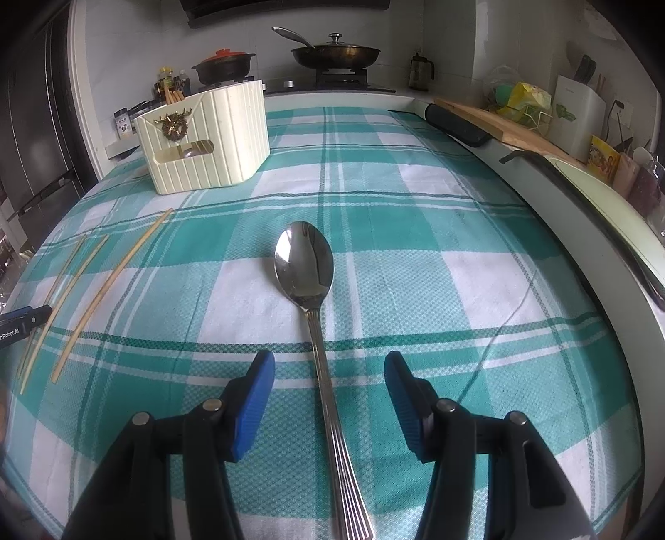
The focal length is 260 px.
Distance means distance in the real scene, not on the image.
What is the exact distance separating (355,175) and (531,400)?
28.7 centimetres

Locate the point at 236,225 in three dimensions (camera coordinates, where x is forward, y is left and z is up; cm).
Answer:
(22.8, 8.8, 5.9)

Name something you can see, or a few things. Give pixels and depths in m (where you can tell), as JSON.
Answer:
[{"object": "steel spoon", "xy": [316, 315], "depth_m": 0.158}, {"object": "pot", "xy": [225, 66]}, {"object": "wok", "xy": [336, 54]}, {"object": "cream utensil holder", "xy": [203, 137], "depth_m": 0.233}, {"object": "wooden board", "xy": [498, 124], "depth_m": 0.295}]

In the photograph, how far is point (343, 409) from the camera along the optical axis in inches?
4.77

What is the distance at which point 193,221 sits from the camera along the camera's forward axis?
238 mm

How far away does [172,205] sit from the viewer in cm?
26.9

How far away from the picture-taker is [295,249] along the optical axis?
6.90 inches

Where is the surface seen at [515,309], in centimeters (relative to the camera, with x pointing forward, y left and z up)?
(15.5, -14.2, -1.7)

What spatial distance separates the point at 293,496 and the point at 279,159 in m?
0.381

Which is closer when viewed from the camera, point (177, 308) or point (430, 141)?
point (177, 308)

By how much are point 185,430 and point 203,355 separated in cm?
8.9

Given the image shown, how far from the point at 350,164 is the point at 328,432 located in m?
0.311

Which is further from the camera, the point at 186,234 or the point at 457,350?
the point at 186,234

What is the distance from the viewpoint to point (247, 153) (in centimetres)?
27.3

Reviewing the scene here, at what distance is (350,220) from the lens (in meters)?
0.227

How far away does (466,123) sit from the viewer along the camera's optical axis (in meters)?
0.336

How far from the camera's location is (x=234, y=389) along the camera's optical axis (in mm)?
83

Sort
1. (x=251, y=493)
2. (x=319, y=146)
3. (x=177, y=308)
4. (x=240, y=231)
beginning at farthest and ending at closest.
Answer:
(x=319, y=146) → (x=240, y=231) → (x=177, y=308) → (x=251, y=493)
